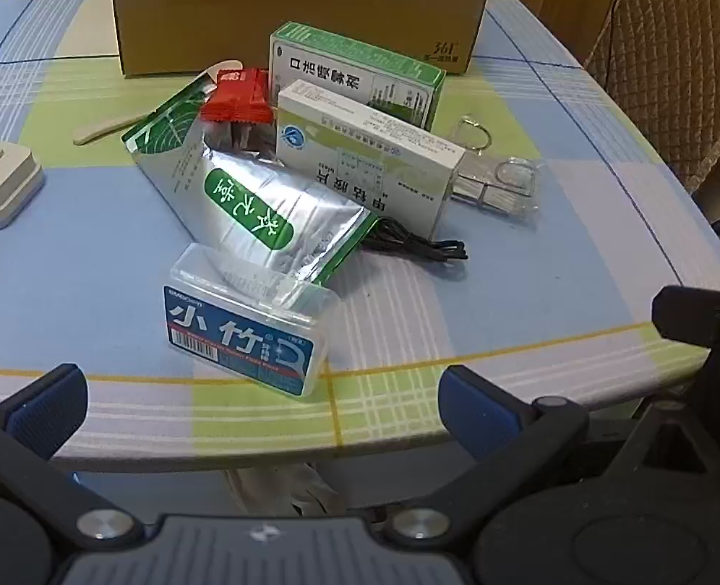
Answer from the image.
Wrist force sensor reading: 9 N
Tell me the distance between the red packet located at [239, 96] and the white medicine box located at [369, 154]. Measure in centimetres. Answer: 9 centimetres
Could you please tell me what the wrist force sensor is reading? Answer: It reads 9 N.
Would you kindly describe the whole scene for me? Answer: A table with a blue, green and white checked cloth holds a cluster of small items, including printed boxes, a silver and green pouch, a red packet, a black cable and a clear plastic case with a blue label. A larger brown box stands behind them, and part of a brown patterned chair is visible at the upper right. The open jaws of a dark gripper appear at the bottom of the view.
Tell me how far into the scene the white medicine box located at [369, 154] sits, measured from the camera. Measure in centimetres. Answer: 31 centimetres
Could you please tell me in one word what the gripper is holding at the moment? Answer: Nothing
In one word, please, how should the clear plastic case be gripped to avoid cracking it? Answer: Gently
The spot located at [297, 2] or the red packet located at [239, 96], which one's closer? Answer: the red packet
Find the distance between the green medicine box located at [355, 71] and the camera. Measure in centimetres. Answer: 30 centimetres
